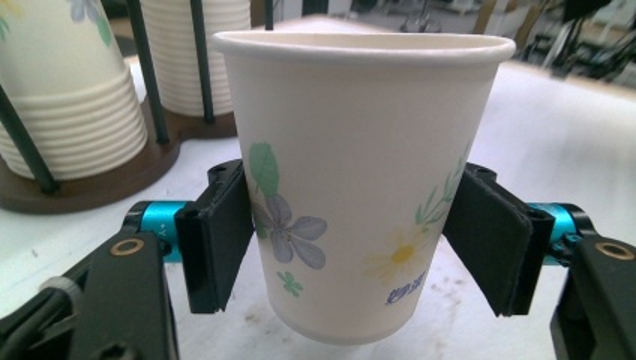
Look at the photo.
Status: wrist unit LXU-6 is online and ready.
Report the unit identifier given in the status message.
The unit identifier is LXU-6.

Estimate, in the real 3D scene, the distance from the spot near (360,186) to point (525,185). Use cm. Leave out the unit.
21.5

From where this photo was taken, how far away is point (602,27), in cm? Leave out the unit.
295.6

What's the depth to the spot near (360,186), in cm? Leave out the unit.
6.5

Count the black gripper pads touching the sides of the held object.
two

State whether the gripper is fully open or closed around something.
The gripper is closed around a paper cup.

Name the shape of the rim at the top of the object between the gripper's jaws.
round

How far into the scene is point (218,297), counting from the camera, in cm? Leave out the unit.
7.6

